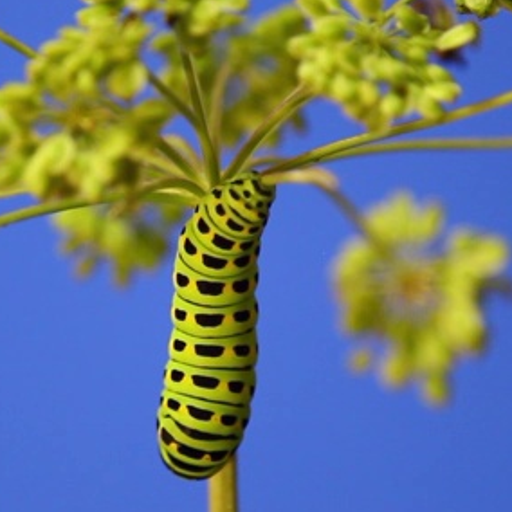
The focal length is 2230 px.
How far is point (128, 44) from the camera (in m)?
0.24
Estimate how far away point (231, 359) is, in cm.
26.8
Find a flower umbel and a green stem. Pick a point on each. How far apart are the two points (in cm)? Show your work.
Flower umbel: pixel (417, 294), depth ≈ 25.0 cm
Green stem: pixel (426, 121), depth ≈ 25.8 cm
Difference in the image plane ≈ 2.0 cm
Depth difference = 25.8 − 25.0 = 0.8 cm
Straight-line distance = √(difference in the image plane² + depth difference²) = √(2.0² + 0.8²) = 2.2 cm
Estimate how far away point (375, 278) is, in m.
0.26
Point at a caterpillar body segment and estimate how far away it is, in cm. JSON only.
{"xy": [213, 329], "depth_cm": 26.7}
